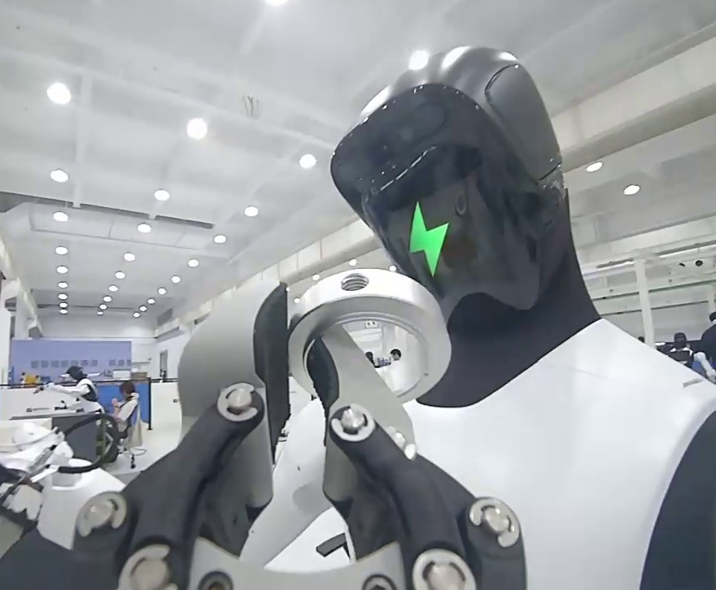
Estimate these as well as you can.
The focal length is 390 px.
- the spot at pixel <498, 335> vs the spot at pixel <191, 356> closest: the spot at pixel <191, 356>
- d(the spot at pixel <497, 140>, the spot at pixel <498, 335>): 6.3 inches
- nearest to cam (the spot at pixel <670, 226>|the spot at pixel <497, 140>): the spot at pixel <497, 140>
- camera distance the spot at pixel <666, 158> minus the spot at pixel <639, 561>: 195.5 inches
